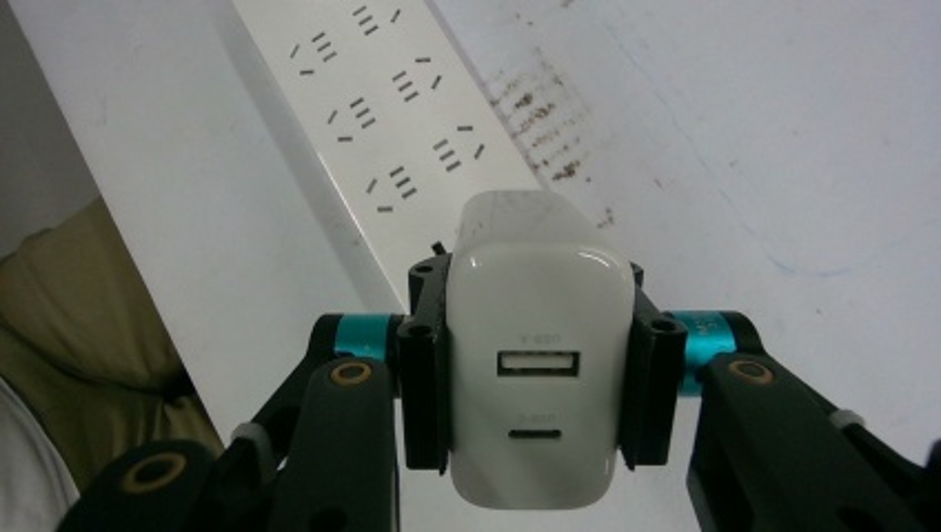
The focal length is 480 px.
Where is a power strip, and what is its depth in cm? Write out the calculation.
Position in the image: (400, 125)
Edges: (318, 153), (467, 69)
Span in pixels = √((467 − 318)² + (153 − 69)²) = 171 px
Physical span ≈ 8.5 cm
Depth = focal length × physical span ÷ span in pixels = 480 × 8.5 ÷ 171 = 23.9 cm
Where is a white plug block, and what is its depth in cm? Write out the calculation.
Position in the image: (540, 282)
Edges: (451, 350), (624, 350)
Span in pixels = 624 − 451 = 173 px
Physical span ≈ 2.9 cm
Depth = focal length × physical span ÷ span in pixels = 480 × 2.9 ÷ 173 = 8.0 cm
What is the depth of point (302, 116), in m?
0.246
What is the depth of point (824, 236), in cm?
24.0
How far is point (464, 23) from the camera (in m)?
0.270
